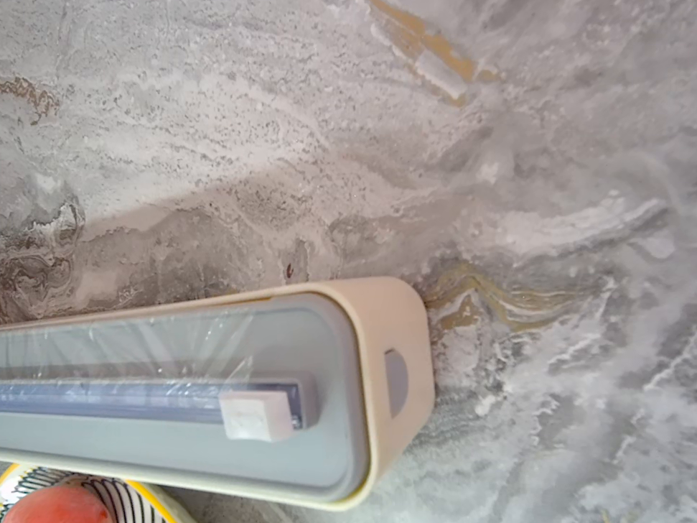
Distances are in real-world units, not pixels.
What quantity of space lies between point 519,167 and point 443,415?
7.8cm

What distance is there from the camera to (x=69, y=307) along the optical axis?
249 mm

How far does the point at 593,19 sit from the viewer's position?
0.149 metres

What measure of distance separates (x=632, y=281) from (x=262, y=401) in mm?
107

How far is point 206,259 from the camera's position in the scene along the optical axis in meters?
0.208

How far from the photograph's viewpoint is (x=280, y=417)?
11.1 centimetres

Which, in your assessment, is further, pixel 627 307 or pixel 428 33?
pixel 428 33

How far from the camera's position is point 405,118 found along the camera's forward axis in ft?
0.560

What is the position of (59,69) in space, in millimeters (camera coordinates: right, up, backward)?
(-152, 93, -248)

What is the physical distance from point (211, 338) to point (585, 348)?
108 mm

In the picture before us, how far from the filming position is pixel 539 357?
0.502 feet

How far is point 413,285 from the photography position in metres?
0.169

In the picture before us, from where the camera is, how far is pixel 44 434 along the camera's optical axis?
16.4 cm

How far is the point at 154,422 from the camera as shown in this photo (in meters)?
0.137

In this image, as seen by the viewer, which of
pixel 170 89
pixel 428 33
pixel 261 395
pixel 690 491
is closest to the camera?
pixel 261 395

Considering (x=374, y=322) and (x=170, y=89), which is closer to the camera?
(x=374, y=322)

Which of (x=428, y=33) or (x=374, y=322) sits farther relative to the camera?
(x=428, y=33)

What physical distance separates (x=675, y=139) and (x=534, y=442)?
88 millimetres

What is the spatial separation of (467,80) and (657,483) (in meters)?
0.123

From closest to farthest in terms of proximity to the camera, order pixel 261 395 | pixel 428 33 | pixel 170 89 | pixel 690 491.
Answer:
1. pixel 261 395
2. pixel 690 491
3. pixel 428 33
4. pixel 170 89

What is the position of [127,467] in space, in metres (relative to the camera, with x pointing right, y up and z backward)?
(-0.074, -0.064, -0.149)

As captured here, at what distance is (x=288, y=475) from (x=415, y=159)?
0.104 meters

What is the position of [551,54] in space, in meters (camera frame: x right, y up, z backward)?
(0.058, 0.055, -0.153)
